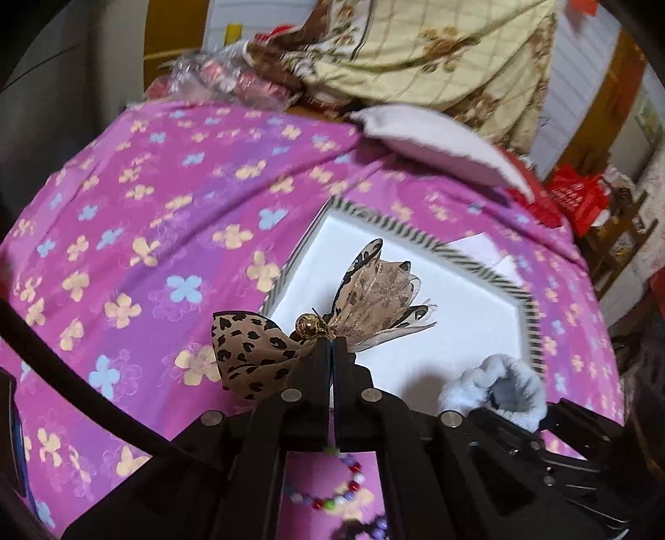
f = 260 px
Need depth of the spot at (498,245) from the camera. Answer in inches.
16.5 inches
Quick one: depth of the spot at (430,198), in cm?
43.5 centimetres
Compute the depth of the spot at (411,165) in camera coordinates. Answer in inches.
19.1 inches
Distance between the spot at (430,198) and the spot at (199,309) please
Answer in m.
0.416 metres
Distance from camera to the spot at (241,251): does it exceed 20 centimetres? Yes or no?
yes
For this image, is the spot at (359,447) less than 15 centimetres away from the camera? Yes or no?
yes
